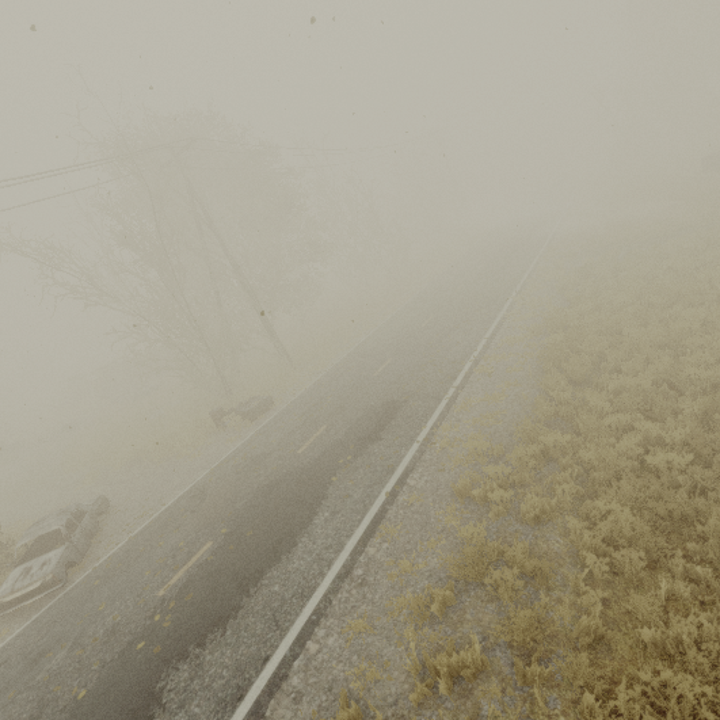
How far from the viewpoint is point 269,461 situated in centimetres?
1277

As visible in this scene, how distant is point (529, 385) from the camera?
471 inches

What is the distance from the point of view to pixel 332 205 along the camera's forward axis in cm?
3435

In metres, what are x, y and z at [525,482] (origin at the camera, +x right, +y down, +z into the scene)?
(3.16, 2.35, 8.43)

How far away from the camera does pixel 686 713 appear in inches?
175

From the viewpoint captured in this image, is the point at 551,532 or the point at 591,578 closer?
the point at 591,578

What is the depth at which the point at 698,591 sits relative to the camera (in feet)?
18.7

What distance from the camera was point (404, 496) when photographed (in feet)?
30.6

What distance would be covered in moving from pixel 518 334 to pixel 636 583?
10655 millimetres

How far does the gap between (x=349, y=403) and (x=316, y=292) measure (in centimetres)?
1999

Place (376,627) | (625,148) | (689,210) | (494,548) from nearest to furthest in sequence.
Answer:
(376,627), (494,548), (689,210), (625,148)

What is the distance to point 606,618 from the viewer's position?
18.9 feet

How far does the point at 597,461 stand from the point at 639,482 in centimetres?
87

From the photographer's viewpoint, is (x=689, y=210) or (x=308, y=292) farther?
(x=308, y=292)

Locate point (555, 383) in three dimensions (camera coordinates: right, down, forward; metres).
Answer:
(4.72, 0.57, 10.73)

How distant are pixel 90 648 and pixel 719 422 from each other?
1244cm

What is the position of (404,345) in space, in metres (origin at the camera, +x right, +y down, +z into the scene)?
(1.87, -0.63, 18.59)

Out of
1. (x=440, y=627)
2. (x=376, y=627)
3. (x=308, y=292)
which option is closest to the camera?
(x=440, y=627)

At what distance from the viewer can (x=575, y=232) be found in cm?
2824

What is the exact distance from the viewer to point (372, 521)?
8773 mm
